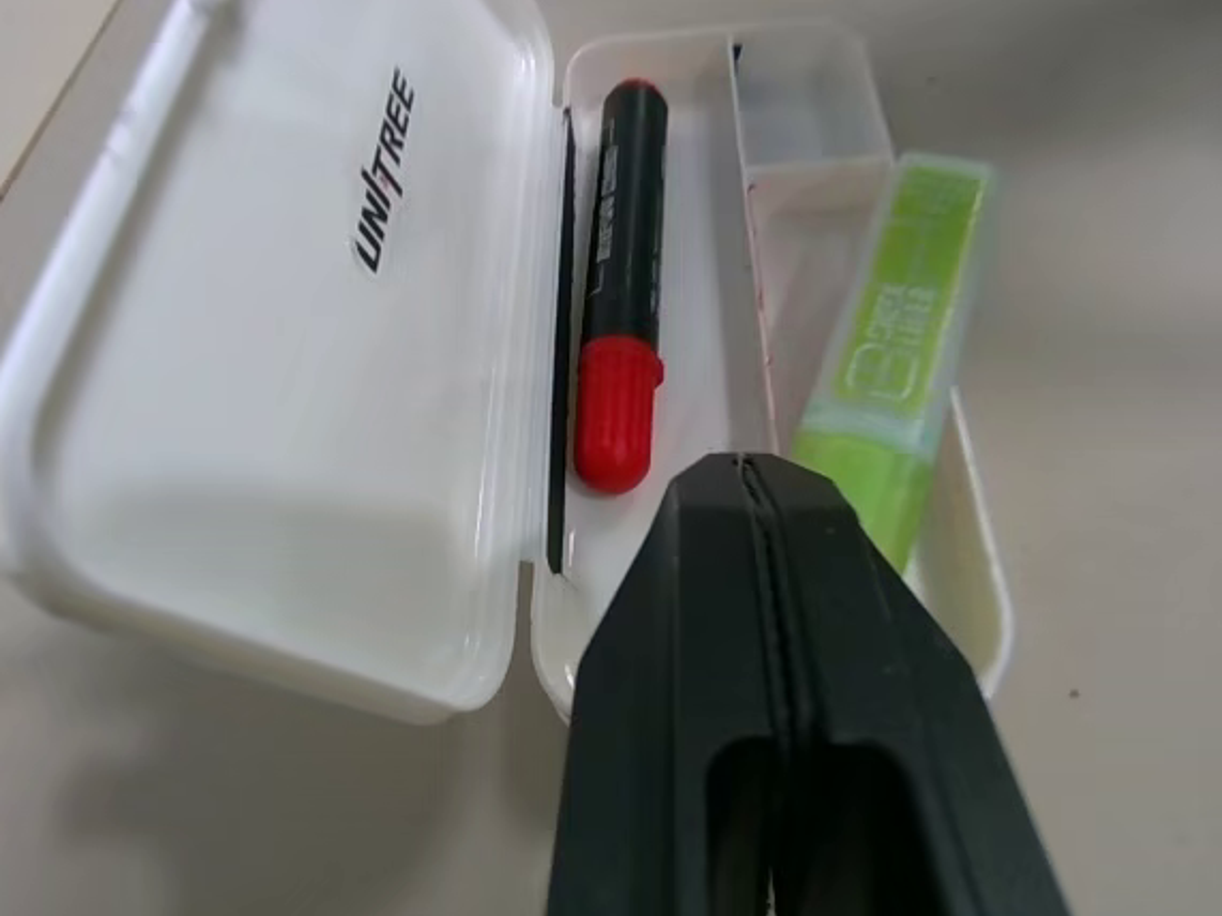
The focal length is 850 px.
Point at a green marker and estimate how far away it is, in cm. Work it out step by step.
Position in the image: (867, 435)
Edge pixels: (830, 340), (952, 370)
Size in the image = √((952 - 830)² + (370 - 340)²) = 126 px
Real size ≈ 2.6 cm
Distance from the camera = focal length × real size / size in the image = 850 × 2.6 / 126 = 17.5 cm
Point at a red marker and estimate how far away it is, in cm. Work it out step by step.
Position in the image: (621, 364)
Edge pixels: (587, 284), (658, 288)
Size in the image = √((658 - 587)² + (288 - 284)²) = 71 px
Real size ≈ 1.6 cm
Distance from the camera = focal length × real size / size in the image = 850 × 1.6 / 71 = 19.2 cm
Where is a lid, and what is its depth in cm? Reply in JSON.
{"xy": [272, 386], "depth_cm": 11.9}
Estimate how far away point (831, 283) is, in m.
0.199
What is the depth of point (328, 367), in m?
0.131
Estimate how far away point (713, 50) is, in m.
0.243
